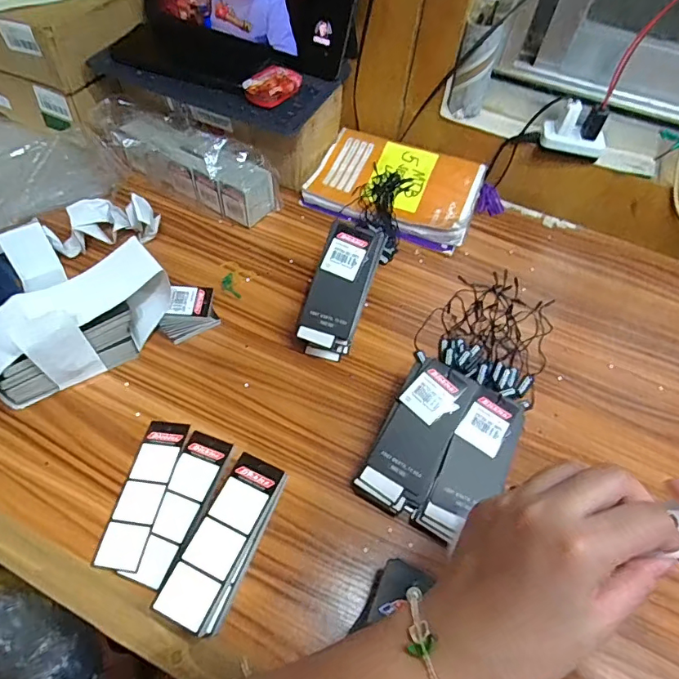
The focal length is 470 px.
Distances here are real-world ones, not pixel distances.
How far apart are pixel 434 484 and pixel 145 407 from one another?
261 mm

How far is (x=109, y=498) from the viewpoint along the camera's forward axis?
374mm

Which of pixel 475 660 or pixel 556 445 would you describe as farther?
pixel 556 445

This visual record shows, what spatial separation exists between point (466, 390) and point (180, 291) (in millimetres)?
289

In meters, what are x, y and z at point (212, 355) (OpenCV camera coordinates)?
(-0.125, 0.015, 0.457)

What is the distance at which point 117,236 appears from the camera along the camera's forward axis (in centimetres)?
51.5

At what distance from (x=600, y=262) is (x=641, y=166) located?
126 mm

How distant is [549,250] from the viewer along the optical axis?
22.79 inches

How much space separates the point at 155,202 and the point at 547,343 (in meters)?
0.482

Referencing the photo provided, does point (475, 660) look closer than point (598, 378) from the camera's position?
Yes

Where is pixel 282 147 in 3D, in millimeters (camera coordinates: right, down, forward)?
(-71, -237, 578)

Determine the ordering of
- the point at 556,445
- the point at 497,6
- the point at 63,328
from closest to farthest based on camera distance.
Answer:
1. the point at 63,328
2. the point at 556,445
3. the point at 497,6

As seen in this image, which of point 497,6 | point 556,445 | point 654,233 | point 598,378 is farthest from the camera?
point 654,233

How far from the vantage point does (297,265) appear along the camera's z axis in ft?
1.747

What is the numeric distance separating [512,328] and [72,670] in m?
0.603

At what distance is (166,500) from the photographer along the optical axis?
37.0cm

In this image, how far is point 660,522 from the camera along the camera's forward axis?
0.658 ft

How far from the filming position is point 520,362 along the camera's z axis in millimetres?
479

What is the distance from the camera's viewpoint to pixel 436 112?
1.974ft

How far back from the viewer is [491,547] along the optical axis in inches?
8.54

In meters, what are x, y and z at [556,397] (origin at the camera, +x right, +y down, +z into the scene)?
(0.211, 0.056, 0.462)

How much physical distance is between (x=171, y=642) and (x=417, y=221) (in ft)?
1.567

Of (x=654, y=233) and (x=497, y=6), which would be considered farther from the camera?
(x=654, y=233)
